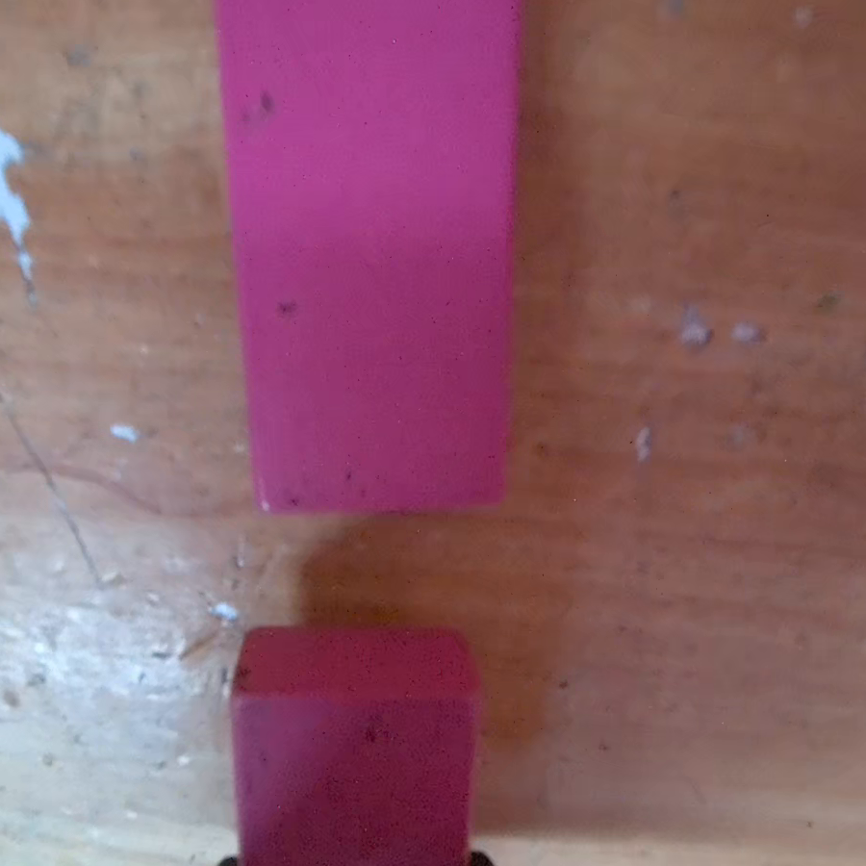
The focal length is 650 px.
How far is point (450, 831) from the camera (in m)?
0.078
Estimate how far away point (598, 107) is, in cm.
7.5
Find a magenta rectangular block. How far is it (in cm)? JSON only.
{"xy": [352, 702], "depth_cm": 7.4}
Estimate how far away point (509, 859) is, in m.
0.106
